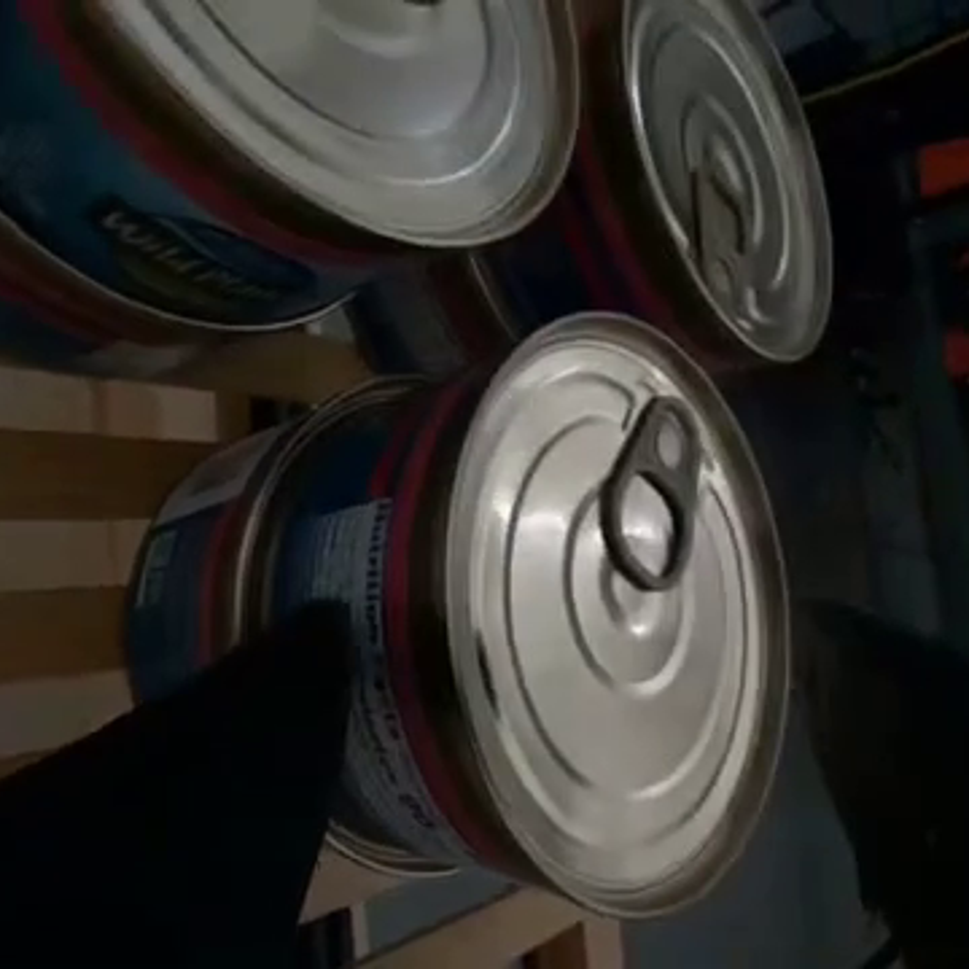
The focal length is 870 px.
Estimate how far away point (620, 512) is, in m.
0.119
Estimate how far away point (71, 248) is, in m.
0.108
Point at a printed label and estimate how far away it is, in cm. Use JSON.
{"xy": [343, 542], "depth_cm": 11.3}
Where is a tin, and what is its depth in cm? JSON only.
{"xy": [230, 149], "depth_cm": 8.8}
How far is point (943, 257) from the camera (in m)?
2.295
